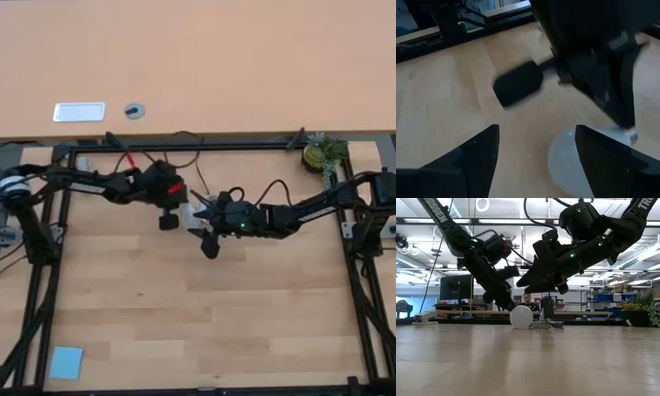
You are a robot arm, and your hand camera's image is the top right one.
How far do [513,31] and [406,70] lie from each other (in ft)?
0.858

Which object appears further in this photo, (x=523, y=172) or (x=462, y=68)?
(x=462, y=68)

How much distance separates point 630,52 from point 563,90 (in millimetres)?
124

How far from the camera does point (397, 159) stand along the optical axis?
0.220 m

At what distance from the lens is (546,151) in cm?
20.5

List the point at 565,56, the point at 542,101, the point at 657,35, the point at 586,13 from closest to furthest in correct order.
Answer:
1. the point at 586,13
2. the point at 565,56
3. the point at 542,101
4. the point at 657,35

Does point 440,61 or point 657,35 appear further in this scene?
point 440,61

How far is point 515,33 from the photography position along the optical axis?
43.2 centimetres

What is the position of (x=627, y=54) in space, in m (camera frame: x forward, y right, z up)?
(0.155, 0.084, 0.038)

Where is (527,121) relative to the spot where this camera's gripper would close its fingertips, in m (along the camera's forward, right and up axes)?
(0.129, -0.006, -0.012)

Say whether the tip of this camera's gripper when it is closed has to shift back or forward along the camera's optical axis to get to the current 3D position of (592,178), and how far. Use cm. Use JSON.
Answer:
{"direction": "back", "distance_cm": 2.3}

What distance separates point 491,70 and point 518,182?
0.701 ft

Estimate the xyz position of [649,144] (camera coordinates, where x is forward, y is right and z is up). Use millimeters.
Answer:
(197, 131, -50)

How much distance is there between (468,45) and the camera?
425mm

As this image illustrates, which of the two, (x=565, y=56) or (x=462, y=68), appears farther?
(x=462, y=68)

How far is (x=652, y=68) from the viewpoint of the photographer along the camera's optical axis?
0.282 metres

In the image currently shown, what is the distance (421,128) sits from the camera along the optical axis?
253mm

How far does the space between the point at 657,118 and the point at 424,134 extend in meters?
0.303

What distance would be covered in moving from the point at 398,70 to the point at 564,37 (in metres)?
0.398

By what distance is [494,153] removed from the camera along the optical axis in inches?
3.65

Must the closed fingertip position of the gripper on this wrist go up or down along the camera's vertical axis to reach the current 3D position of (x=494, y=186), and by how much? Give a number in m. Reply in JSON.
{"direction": "down", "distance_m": 0.073}

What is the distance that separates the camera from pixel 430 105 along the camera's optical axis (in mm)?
286

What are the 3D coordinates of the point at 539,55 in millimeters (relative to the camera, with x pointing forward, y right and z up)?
(348, 21, 84)

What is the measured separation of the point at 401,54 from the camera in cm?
39.9

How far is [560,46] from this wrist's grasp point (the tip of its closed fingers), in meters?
0.075

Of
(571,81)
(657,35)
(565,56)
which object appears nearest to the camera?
(565,56)

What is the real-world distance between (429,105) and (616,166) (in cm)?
29.1
